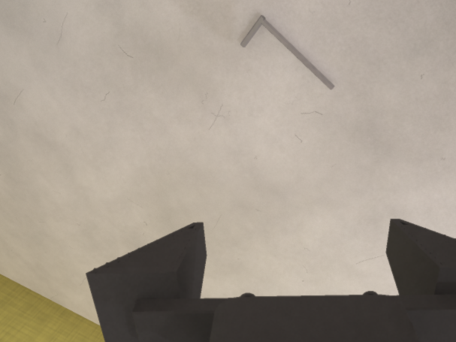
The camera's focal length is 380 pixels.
[request] Would the gripper still be short of the hex key after advancing 2 inches in the direction it points? Write 1 for yes and 0 for no.
[reply] 1
[request] Give the straight-line distance between point [223, 208] and the tool tip. Use inches.
[reply] 6.6 inches
[request] How far off is point [286, 144] from whoever took this picture, in inches?
[reply] 10.2 inches
